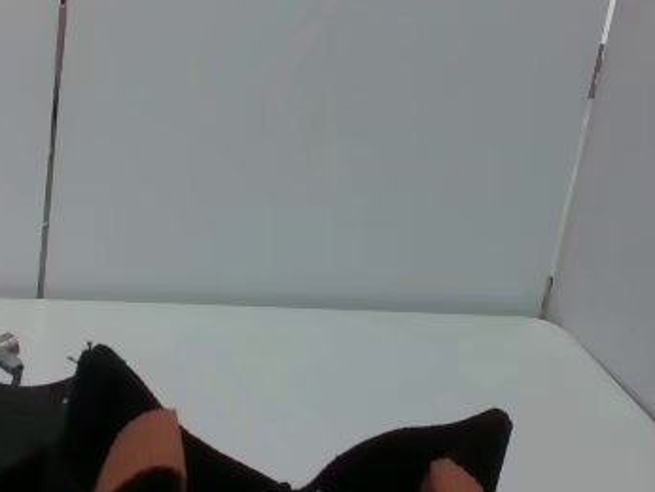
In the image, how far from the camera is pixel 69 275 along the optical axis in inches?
32.85

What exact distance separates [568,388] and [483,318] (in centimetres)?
11.5

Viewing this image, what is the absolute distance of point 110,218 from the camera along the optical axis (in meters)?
0.826

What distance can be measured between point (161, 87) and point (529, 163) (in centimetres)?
29.2

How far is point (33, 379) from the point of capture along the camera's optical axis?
2.363ft

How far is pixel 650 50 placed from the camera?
811 mm

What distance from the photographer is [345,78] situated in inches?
32.54

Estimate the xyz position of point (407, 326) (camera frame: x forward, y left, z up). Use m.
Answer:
(0.881, -0.062, -0.062)

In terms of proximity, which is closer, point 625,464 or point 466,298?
point 625,464

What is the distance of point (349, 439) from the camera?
0.710 m

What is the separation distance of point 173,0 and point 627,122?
0.341 metres

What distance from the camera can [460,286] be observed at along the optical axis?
0.917 metres

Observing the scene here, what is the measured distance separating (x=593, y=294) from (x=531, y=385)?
0.348 feet

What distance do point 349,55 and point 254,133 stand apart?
0.291 feet

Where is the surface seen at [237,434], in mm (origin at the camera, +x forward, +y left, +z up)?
(694, 54, -112)

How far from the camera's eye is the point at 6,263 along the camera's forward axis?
82.0cm

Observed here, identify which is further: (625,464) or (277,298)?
(277,298)

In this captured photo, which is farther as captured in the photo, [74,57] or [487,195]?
[487,195]

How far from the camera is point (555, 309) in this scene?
0.937 meters

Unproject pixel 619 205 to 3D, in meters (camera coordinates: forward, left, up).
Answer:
(0.847, -0.217, 0.030)

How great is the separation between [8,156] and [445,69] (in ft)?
1.045
